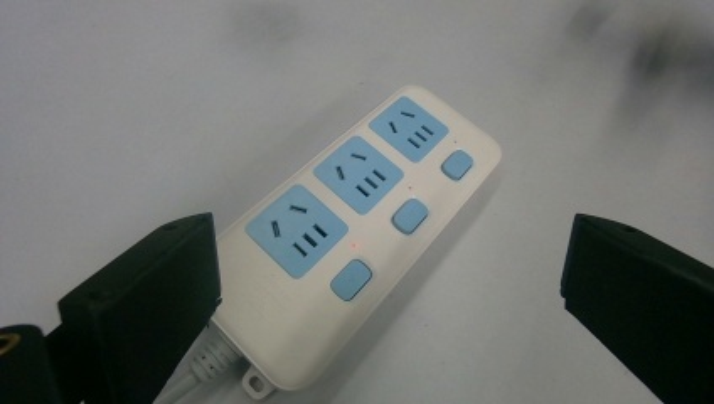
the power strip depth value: 16.2 cm
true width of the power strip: 7.0 cm
